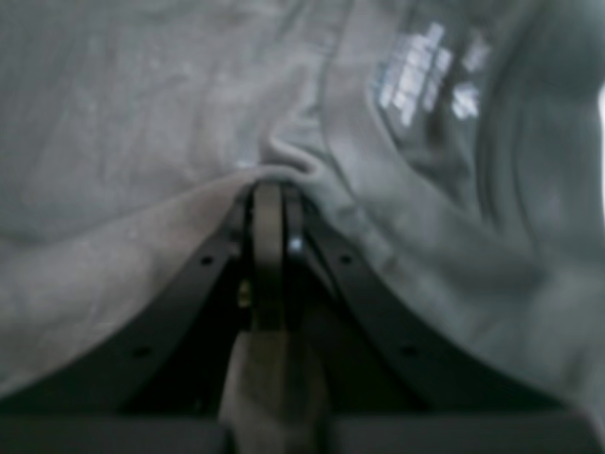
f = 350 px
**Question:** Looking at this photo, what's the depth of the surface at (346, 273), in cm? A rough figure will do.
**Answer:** ~8 centimetres

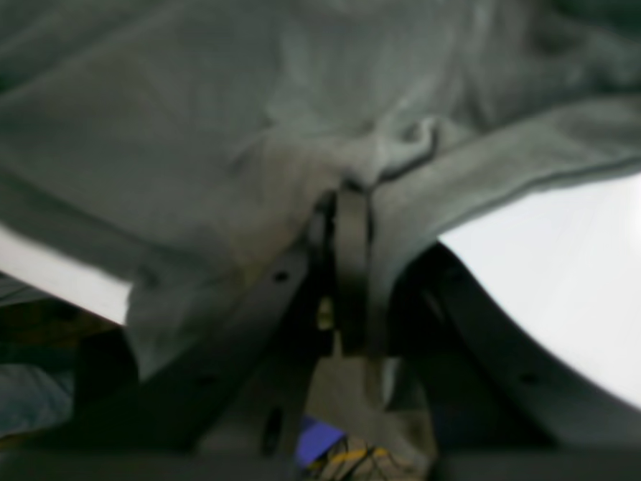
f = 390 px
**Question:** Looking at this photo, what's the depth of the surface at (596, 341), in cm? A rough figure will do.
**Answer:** ~15 centimetres

